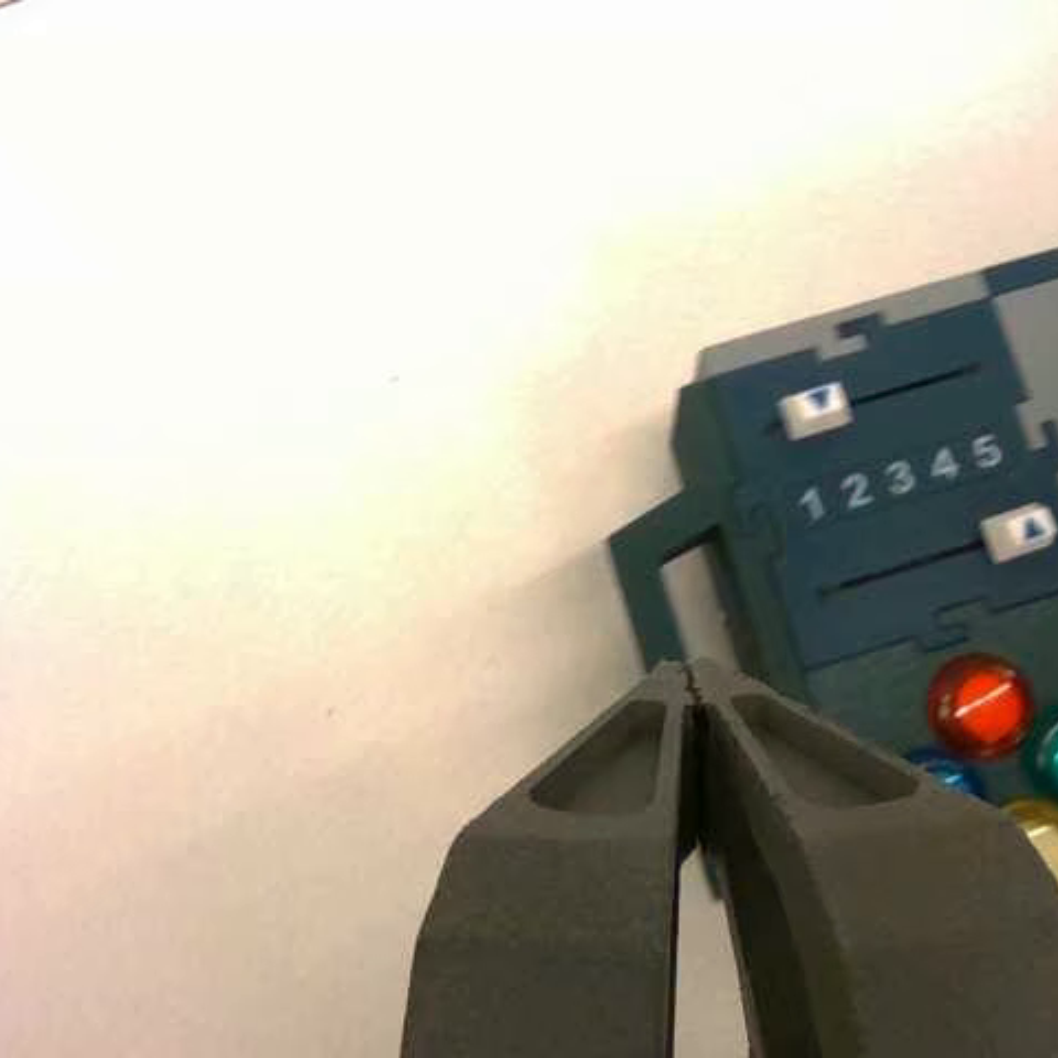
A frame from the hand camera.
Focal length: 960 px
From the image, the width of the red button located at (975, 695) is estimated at 31 millimetres.
